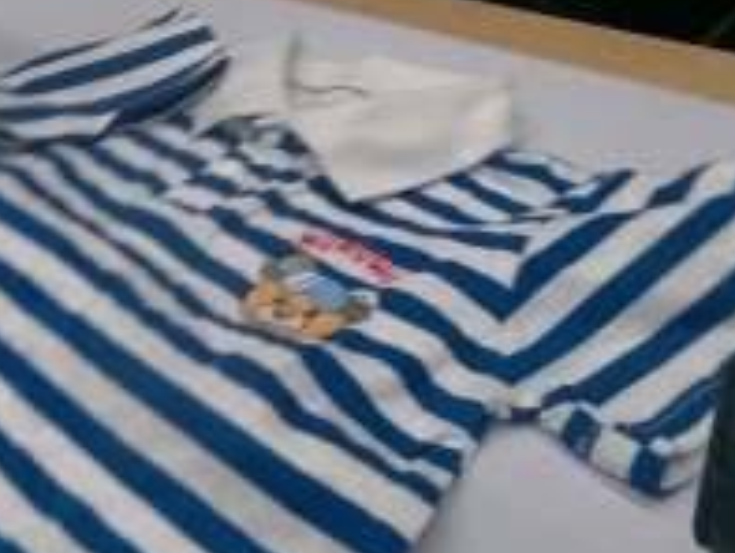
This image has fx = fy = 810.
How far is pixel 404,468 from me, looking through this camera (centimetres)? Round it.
18 centimetres, roughly.
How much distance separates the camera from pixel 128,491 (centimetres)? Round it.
Maybe 18 centimetres.
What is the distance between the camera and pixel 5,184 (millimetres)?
274 millimetres.
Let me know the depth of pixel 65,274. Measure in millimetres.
228 millimetres, roughly.
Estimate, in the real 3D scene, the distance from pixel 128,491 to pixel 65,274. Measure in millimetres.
Around 79 millimetres.
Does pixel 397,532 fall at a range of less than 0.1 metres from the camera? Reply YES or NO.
NO
